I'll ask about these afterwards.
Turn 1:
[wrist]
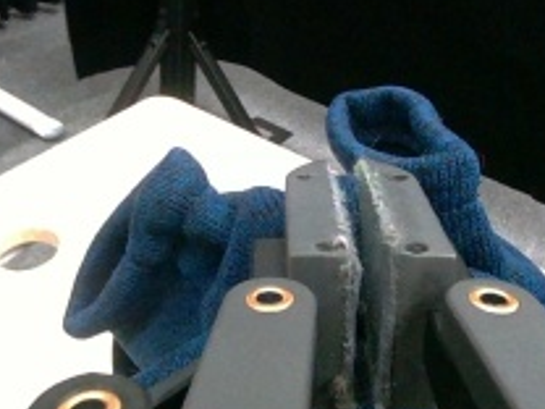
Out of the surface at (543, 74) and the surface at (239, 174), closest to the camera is the surface at (239, 174).
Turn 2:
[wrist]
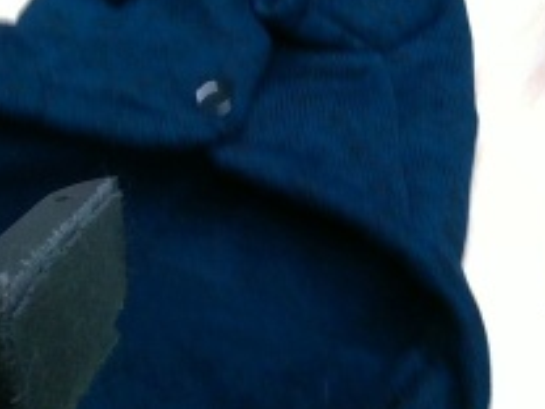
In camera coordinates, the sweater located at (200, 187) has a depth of 19.6 centimetres.
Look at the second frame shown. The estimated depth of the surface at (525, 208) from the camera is 21.5 centimetres.
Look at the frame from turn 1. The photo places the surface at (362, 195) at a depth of 11.4 centimetres.
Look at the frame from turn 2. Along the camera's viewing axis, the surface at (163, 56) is 21.0 centimetres out.
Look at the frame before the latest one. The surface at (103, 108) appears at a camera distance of 175.9 centimetres.
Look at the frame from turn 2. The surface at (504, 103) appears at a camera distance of 24.9 centimetres.
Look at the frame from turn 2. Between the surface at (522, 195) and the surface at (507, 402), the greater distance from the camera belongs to the surface at (522, 195).
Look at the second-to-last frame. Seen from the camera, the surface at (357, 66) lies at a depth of 131.5 centimetres.
